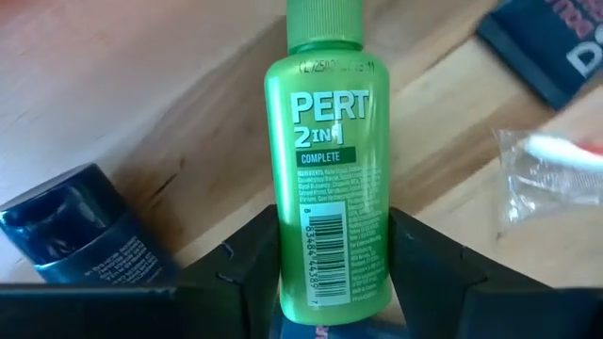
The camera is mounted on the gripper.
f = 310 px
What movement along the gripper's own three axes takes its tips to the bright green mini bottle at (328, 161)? I'd say 0.4 centimetres left, 3.1 centimetres up and 2.1 centimetres back.
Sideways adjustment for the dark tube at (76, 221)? Just about 7.2 centimetres left.
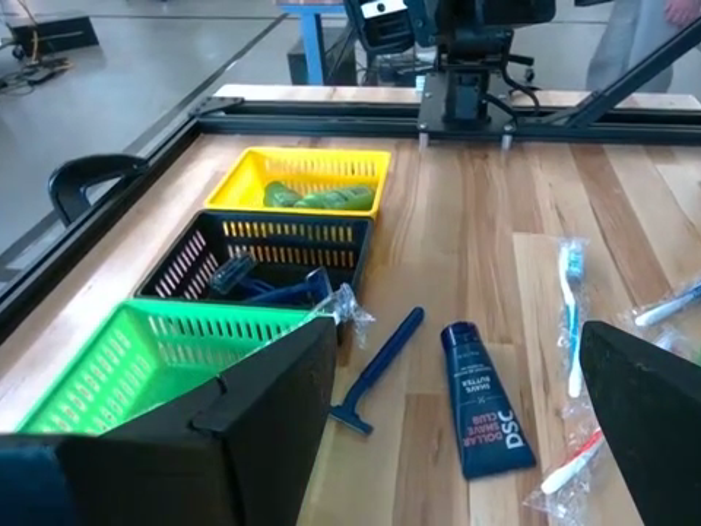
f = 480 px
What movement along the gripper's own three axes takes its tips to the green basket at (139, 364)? I'd say 20.4 centimetres left, 11.9 centimetres down and 18.6 centimetres forward.
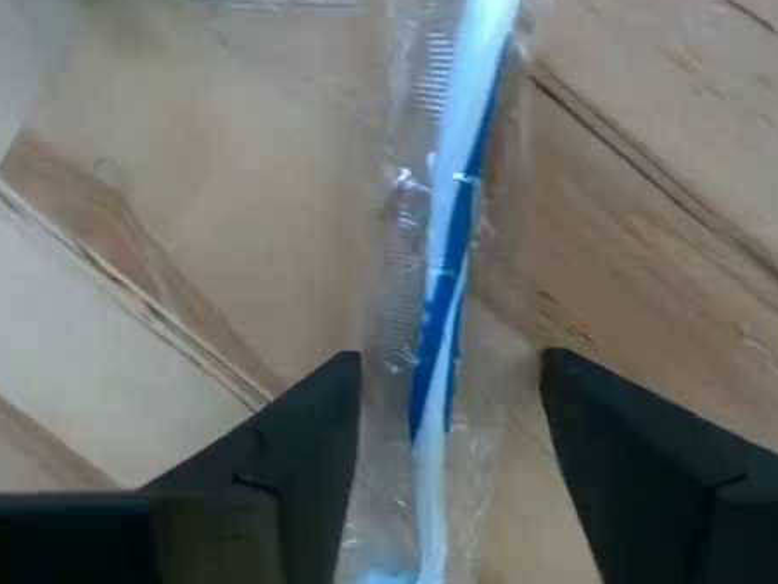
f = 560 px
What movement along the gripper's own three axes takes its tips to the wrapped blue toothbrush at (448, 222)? I'd say 0.3 centimetres left, 2.9 centimetres up and 0.3 centimetres forward.
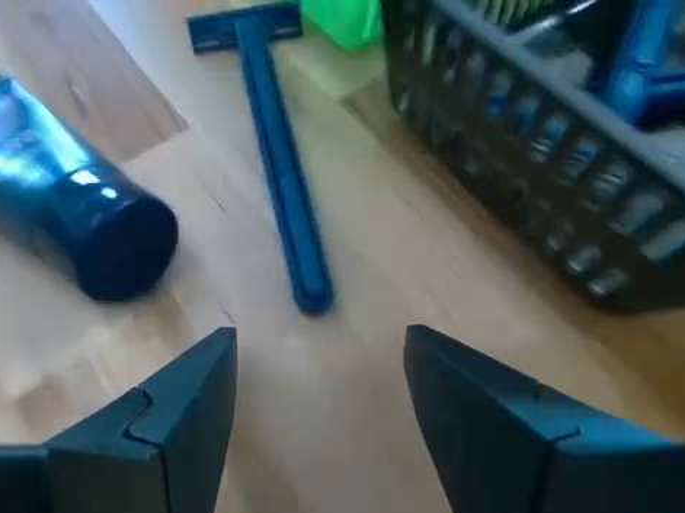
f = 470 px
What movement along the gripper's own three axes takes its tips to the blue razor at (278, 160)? I'd say 1.2 centimetres left, 3.6 centimetres up and 3.5 centimetres forward.
